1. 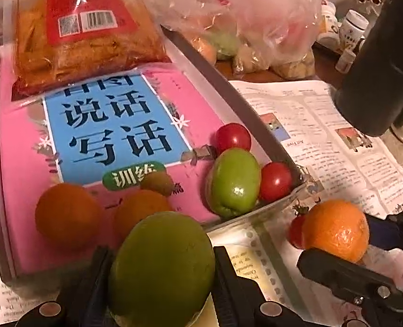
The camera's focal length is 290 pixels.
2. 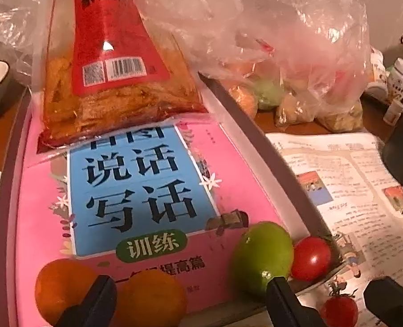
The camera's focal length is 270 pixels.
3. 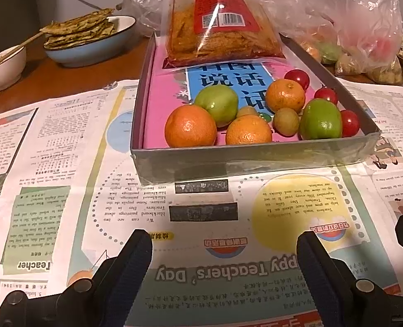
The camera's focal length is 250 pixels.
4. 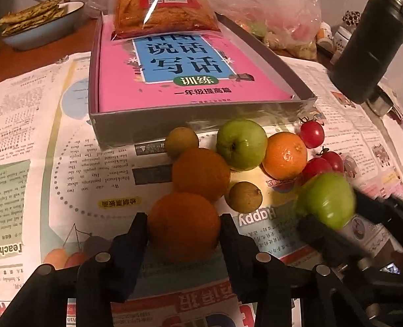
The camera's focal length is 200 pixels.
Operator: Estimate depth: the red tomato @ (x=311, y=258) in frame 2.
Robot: 6 inches
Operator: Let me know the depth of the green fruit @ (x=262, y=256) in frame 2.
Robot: 6 inches
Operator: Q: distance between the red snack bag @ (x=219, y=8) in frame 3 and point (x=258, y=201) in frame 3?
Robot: 11 inches
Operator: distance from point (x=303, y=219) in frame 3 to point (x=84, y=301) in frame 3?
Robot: 7 inches
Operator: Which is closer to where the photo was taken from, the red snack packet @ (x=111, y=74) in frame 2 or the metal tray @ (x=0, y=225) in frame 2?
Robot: the metal tray
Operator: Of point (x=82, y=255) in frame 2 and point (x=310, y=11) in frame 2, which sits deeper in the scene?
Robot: point (x=310, y=11) in frame 2
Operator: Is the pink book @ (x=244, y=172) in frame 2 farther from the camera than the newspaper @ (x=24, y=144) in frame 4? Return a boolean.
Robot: true
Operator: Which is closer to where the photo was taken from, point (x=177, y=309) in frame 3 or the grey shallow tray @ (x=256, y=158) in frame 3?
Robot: point (x=177, y=309) in frame 3
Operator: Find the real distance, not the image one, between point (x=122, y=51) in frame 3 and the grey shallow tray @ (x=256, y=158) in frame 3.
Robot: 14 inches
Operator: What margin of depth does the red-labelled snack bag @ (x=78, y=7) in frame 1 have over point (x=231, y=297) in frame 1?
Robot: 6 inches
